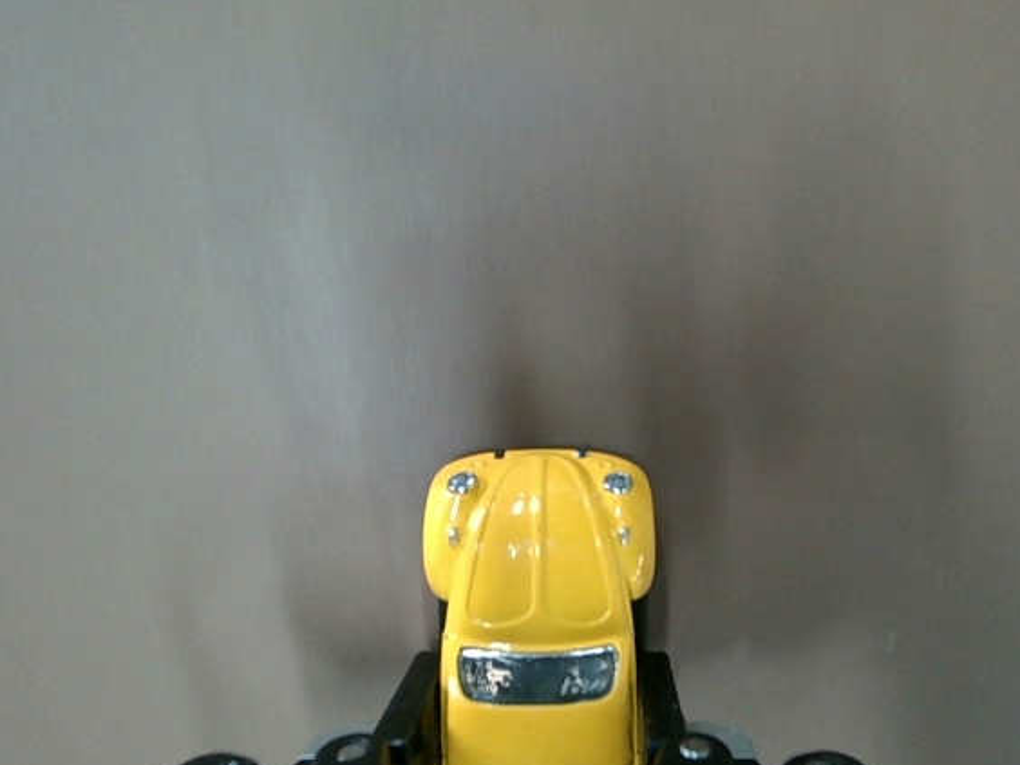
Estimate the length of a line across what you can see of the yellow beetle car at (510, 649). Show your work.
Actual size ≈ 3.7 cm
Edge pixels: (442, 649), (635, 649)
Size in the image = 635 − 442 = 193 px
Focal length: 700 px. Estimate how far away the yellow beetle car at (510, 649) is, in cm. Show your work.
Distance from the camera = focal length × actual size ÷ size in the image = 700 × 3.7 ÷ 193 = 13.4 cm
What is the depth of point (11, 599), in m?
0.151
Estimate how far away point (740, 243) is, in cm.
15.0
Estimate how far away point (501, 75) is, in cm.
14.2
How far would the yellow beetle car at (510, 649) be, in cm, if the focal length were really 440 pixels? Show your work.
Distance from the camera = focal length × actual size ÷ size in the image = 440 × 3.7 ÷ 193 = 8.4 cm
